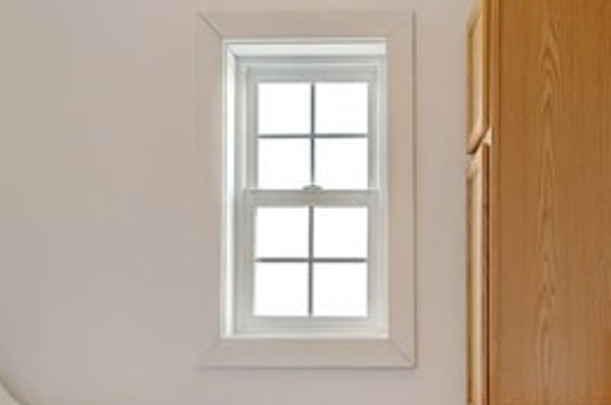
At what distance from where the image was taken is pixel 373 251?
106 inches

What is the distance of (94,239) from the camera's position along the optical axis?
2584 mm

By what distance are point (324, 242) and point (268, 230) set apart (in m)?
0.17

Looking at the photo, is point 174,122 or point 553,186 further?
point 174,122

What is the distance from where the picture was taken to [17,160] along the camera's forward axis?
2.61m

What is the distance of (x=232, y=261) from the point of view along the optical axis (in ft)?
8.77

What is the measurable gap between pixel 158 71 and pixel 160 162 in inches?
10.4

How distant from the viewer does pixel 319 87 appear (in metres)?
2.78

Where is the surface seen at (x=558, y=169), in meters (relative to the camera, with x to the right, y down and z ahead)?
(0.57, -0.07, 2.08)

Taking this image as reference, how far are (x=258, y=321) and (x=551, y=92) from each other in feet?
3.58

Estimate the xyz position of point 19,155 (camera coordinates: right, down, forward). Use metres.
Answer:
(-0.84, -0.13, 2.61)

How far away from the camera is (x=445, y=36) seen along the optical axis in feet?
8.64

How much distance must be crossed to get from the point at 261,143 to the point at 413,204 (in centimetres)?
52

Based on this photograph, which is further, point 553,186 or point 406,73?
point 406,73

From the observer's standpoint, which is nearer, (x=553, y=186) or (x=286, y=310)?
(x=553, y=186)

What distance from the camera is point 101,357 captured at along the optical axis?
2.54 metres

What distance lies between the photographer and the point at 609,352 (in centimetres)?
205

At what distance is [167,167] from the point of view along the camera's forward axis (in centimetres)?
261

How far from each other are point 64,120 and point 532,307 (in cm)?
143

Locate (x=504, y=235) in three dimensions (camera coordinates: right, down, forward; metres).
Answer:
(0.45, 0.08, 2.07)

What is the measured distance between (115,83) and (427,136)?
91 cm
